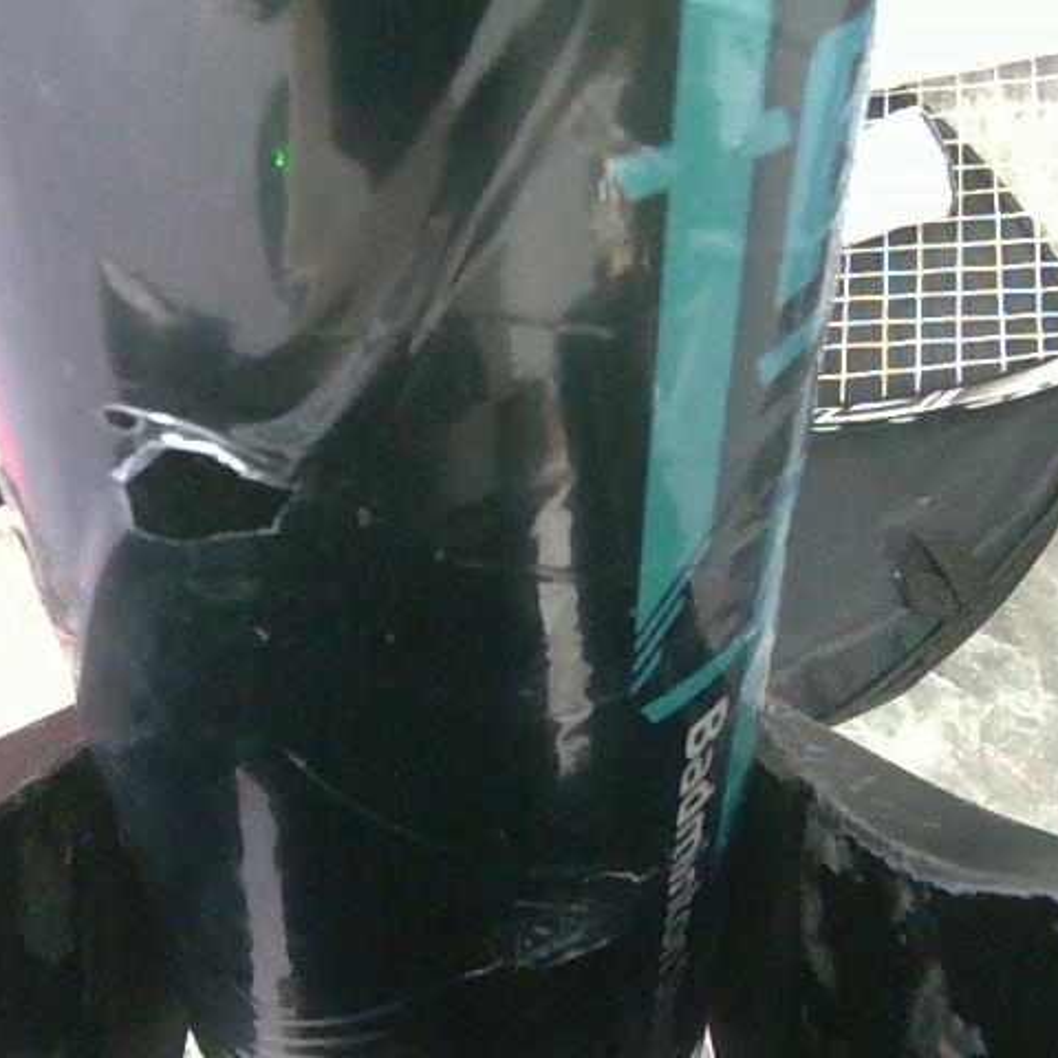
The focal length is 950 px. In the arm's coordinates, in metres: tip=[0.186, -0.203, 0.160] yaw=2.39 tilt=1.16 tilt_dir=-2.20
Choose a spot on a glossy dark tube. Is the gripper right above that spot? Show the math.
Glossy dark tube: at (380, 254)
Going straight down, the gripper lands at: (459, 646)
Offset right in the image ≈ 0.027 m (measured in the arm's xy plane; from this camera angle, the point appears left of the landing spot)
Offset up in the image ≈ 0.008 m
Image right, in the arm's axes = (cos(yaw), sin(yaw)) = (cos(2.39), sin(2.39)) = (-0.731, 0.683)
Image up, in the arm's axes = (-sin(yaw), cos(yaw)) = (-0.683, -0.731)
Move = offset right × image right + offset up × image up = 0.027 × (-0.731, 0.683) + 0.008 × (-0.683, -0.731) = (-0.025, 0.013) m
New position = tip + move = (0.186, -0.203) + (-0.025, 0.013) = (0.161, -0.190) m
Length of the move = √((-0.025)² + 0.013²) = 0.028 m
Lined up (within 0.02 m)? 0.028 ≥ 0.02, so no
